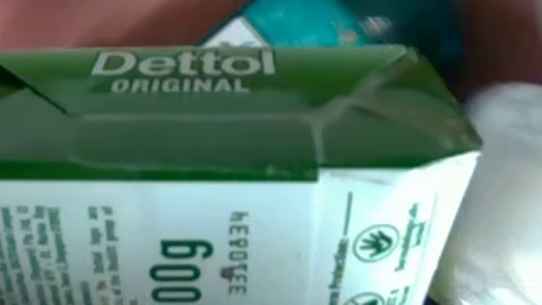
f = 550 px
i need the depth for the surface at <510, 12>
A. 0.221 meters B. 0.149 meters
A
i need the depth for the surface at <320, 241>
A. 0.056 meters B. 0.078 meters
A
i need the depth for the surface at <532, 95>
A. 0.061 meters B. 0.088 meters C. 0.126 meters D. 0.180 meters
D
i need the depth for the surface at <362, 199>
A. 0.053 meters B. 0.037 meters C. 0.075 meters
A
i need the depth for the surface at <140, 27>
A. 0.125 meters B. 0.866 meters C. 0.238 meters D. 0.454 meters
C
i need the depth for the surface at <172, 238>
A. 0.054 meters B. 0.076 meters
A
